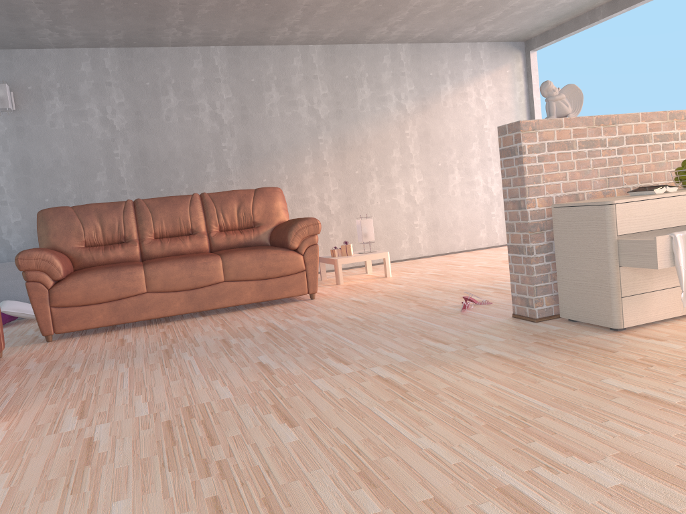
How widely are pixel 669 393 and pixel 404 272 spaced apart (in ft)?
13.0

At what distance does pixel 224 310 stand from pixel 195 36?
275 centimetres

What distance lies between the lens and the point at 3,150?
5.48m

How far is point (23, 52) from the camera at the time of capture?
5494 mm

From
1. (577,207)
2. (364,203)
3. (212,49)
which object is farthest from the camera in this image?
(364,203)

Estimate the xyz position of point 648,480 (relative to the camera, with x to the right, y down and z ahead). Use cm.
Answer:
(73, 53, 141)

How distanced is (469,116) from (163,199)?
3827 millimetres

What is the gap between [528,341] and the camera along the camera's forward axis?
2.77 m

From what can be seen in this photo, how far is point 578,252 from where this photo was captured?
2922 mm

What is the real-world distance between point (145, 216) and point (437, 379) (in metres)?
3.39

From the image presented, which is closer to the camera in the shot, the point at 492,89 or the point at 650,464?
the point at 650,464

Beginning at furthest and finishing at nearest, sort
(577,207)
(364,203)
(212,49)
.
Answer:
(364,203), (212,49), (577,207)

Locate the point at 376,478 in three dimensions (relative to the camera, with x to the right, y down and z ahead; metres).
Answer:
(0.09, 0.59, 1.57)

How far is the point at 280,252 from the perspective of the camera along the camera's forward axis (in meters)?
4.62

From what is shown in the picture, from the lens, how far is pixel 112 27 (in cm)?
517

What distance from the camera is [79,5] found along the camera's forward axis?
180 inches

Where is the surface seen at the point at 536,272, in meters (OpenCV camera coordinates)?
(1.02, 0.08, 3.12)

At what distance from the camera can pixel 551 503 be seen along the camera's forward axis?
4.45ft

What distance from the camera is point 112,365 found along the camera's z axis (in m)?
3.20

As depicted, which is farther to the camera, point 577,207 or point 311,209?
point 311,209

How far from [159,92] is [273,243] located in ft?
6.97

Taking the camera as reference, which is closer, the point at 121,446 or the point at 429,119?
the point at 121,446

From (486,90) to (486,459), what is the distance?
20.5ft
